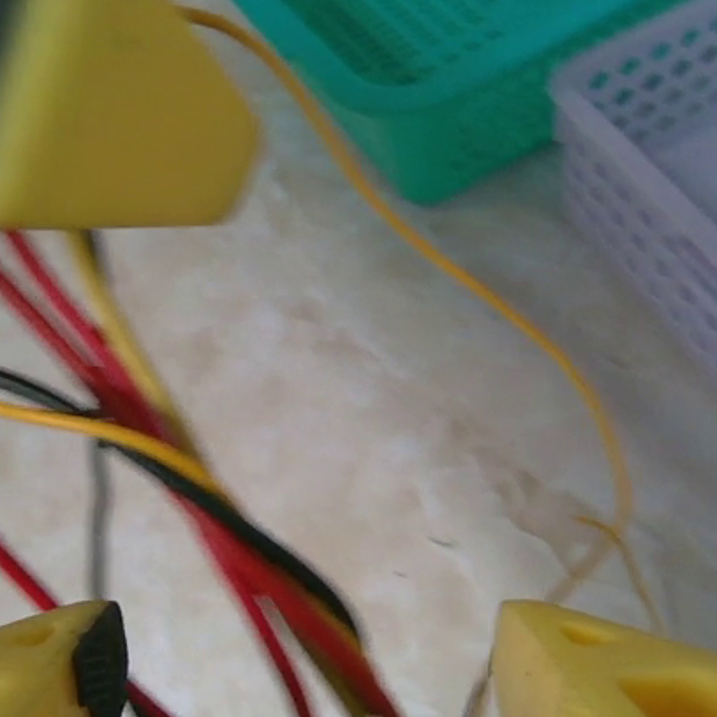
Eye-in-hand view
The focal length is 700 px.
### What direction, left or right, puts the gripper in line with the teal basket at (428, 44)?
Hmm, right.

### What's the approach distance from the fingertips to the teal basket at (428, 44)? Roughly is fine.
Around 15 in forward.

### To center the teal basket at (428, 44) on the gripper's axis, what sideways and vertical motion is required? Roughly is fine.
Move the gripper 3 in right and 3 in up.

